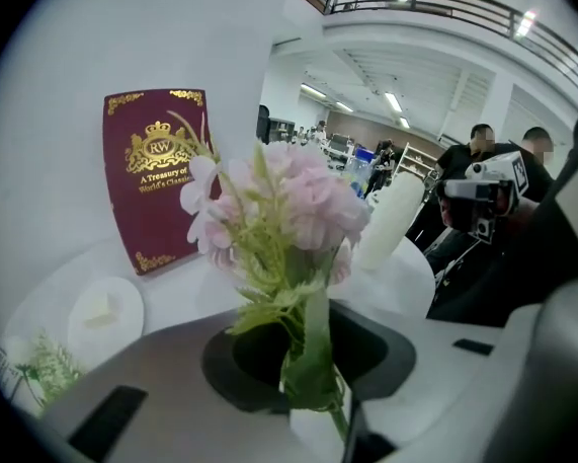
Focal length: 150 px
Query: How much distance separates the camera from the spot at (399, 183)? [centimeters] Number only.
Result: 20.2
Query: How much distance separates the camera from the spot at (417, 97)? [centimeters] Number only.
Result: 195.2
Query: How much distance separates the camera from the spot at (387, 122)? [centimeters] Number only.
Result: 374.0
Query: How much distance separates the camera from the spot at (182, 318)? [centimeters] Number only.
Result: 17.6
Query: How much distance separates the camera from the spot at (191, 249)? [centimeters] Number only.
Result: 23.6
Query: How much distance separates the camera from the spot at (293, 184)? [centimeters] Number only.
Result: 9.1
